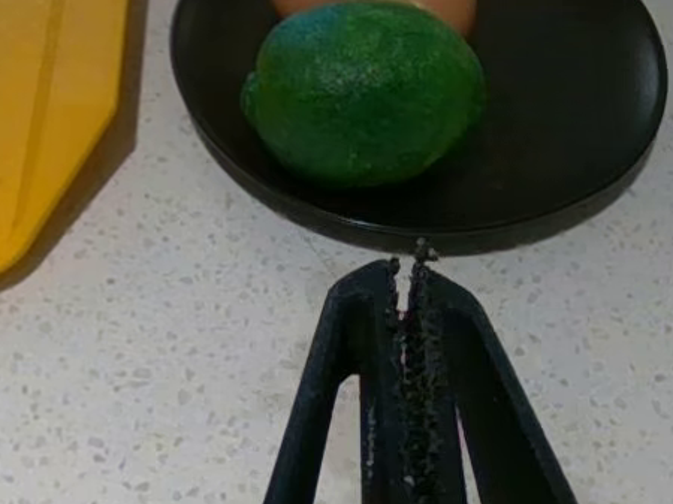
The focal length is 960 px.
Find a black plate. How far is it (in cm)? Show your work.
Pixel: (564, 39)
Opposite edges: (171, 49), (666, 92)
Span in pixels = √((666 − 171)² + (92 − 49)²) = 497 px
True span ≈ 19.9 cm
Depth = focal length × true span ÷ span in pixels = 960 × 19.9 ÷ 497 = 38.4 cm
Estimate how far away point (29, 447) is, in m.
0.309
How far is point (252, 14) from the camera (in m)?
0.404
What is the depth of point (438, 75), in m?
0.321
